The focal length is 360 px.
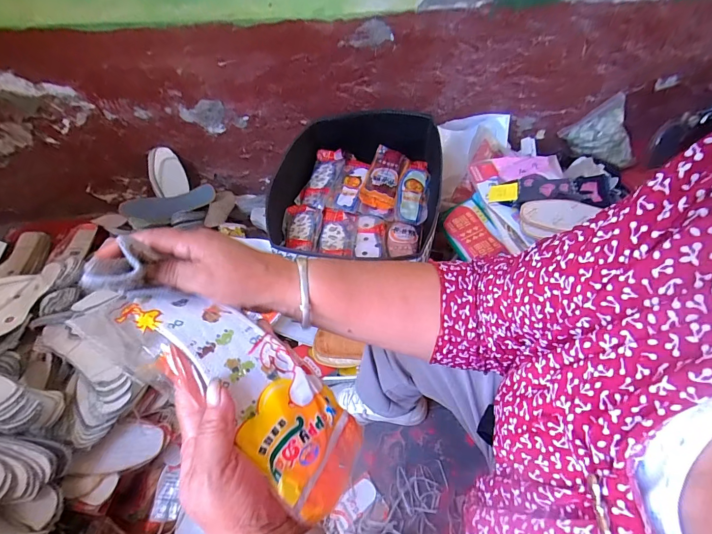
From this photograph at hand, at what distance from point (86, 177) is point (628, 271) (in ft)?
4.402

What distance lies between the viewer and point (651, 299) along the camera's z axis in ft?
0.647

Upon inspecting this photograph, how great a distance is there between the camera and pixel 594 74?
1.133 m

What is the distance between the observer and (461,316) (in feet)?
1.103

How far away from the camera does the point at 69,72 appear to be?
0.891 m

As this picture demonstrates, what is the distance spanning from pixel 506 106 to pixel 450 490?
3.600 ft

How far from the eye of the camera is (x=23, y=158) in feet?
3.353

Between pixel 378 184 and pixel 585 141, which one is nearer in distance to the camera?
pixel 378 184

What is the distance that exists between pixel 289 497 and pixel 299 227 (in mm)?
620

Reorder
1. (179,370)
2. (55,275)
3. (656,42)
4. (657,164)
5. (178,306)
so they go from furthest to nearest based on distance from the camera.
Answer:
(657,164) > (656,42) > (55,275) > (178,306) > (179,370)

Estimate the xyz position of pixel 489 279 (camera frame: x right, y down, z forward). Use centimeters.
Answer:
(12.1, 1.2, 33.0)

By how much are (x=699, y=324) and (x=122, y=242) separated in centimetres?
34.7

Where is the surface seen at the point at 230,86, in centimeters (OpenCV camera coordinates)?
(-33.5, -48.1, 97.8)

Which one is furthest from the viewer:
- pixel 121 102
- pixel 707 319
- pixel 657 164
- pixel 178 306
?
pixel 657 164

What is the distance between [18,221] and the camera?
1.158 meters

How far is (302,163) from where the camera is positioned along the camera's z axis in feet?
3.328

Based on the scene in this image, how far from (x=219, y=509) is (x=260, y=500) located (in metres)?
0.025

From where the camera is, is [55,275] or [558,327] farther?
[55,275]

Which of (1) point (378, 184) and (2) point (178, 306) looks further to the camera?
(1) point (378, 184)

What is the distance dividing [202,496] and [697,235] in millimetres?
300

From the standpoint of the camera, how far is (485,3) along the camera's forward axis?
3.015 feet

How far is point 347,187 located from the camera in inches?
34.77

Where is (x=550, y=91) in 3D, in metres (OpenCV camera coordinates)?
(0.611, -0.553, 1.145)
